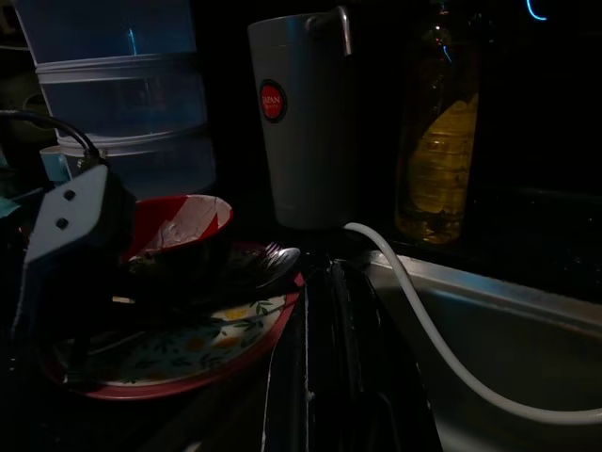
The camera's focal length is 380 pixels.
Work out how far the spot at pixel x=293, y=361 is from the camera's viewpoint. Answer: 7.3 centimeters.
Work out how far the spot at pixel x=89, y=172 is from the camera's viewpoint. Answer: 20.9 centimeters.
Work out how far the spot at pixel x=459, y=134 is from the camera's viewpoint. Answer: 39.3 centimeters.
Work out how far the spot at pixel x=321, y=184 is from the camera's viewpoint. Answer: 44.8 centimeters.
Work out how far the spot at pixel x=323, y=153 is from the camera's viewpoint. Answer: 43.5 centimeters.
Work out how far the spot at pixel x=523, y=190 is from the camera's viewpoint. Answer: 42.5 centimeters.
